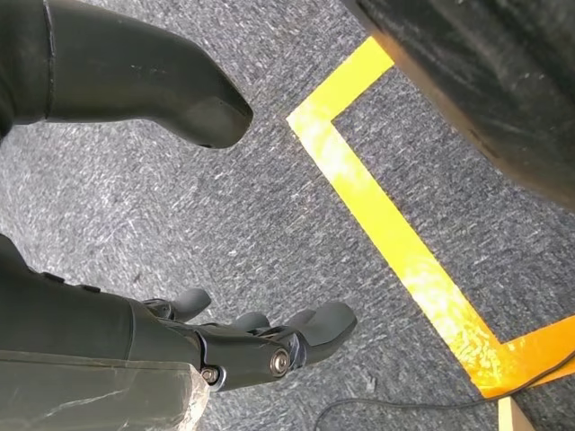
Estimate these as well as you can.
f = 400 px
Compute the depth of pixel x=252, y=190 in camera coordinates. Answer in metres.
I'd estimate 0.747 m.
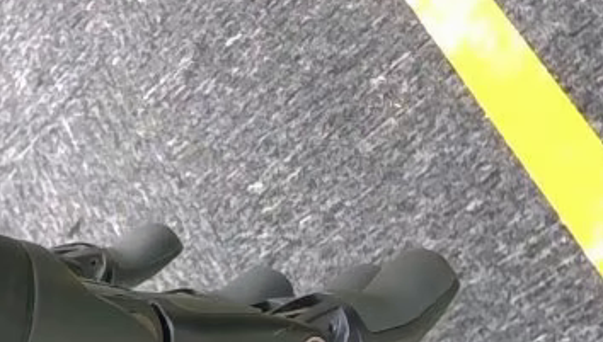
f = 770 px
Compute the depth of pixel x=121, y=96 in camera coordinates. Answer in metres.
I'd estimate 0.881 m.
